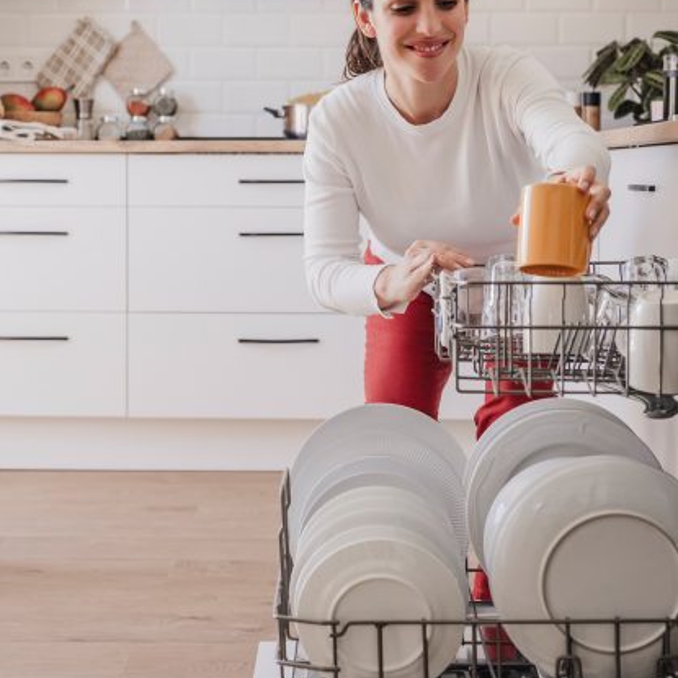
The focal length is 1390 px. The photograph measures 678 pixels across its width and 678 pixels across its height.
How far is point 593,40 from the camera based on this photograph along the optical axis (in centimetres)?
450

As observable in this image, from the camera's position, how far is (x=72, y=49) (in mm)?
4599

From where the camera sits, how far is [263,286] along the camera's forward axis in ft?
13.0

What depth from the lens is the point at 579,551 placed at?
4.49 ft

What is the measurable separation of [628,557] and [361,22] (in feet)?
3.79

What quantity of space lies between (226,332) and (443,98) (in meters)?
1.87

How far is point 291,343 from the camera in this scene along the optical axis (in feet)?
13.0

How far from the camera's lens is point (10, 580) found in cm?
287

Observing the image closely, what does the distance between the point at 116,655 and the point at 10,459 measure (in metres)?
1.79

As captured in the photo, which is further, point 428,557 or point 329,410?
point 329,410

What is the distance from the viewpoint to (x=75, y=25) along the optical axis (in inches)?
181

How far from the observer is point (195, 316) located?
3.97 metres

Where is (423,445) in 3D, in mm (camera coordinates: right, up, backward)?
(109, -136, -1780)

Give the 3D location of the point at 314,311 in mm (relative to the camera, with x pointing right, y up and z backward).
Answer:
(-69, 79, -3945)

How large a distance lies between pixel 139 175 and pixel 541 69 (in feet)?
6.21

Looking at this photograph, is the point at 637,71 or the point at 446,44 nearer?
the point at 446,44

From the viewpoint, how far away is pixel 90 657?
2385 mm

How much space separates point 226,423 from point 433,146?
6.56 ft

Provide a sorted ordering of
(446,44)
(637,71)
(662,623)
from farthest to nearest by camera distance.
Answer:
(637,71), (446,44), (662,623)

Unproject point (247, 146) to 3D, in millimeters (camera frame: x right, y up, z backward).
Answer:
(-256, 539, -3878)

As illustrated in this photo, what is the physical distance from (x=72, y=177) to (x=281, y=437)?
96 cm

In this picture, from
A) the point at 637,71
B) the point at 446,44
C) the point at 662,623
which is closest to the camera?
the point at 662,623

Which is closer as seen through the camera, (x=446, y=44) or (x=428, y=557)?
(x=428, y=557)
